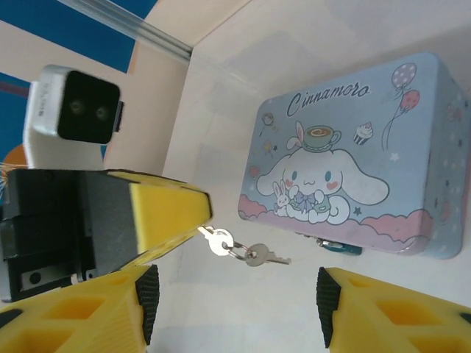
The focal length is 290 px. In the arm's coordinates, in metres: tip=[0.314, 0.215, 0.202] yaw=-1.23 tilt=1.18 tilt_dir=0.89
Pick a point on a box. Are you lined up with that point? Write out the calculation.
Box: pixel (358, 161)
Where the gripper would land if lowered vertically: (450, 298)
Error right in the picture ≈ -0.008 m
Error up in the picture ≈ 0.087 m
Picture right, in the arm's axes = (cos(yaw), sin(yaw)) = (cos(-1.23), sin(-1.23)) = (0.334, -0.942)
Picture up, in the arm's axes = (-sin(yaw), cos(yaw)) = (0.942, 0.334)
Move = error right × picture right + error up × picture up = -0.008 × (0.334, -0.942) + 0.087 × (0.942, 0.334) = (0.079, 0.037) m
Target = tip + move = (0.314, 0.215) + (0.079, 0.037) = (0.393, 0.252) m
Length of the move = √(0.079² + 0.037²) = 0.087 m
Lined up (within 0.02 m)? 0.087 ≥ 0.02, so no
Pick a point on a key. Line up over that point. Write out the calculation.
Key: pixel (216, 237)
Where the gripper would land if lowered vertically: (450, 298)
Error right in the picture ≈ -0.047 m
Error up in the picture ≈ 0.026 m
Picture right, in the arm's axes = (cos(yaw), sin(yaw)) = (cos(-1.23), sin(-1.23)) = (0.334, -0.942)
Picture up, in the arm's axes = (-sin(yaw), cos(yaw)) = (0.942, 0.334)
Move = error right × picture right + error up × picture up = -0.047 × (0.334, -0.942) + 0.026 × (0.942, 0.334) = (0.009, 0.053) m
Target = tip + move = (0.314, 0.215) + (0.009, 0.053) = (0.323, 0.268) m
Length of the move = √(0.009² + 0.053²) = 0.054 m
Lined up before moving (within 0.02 m)? 0.054 ≥ 0.02, so no
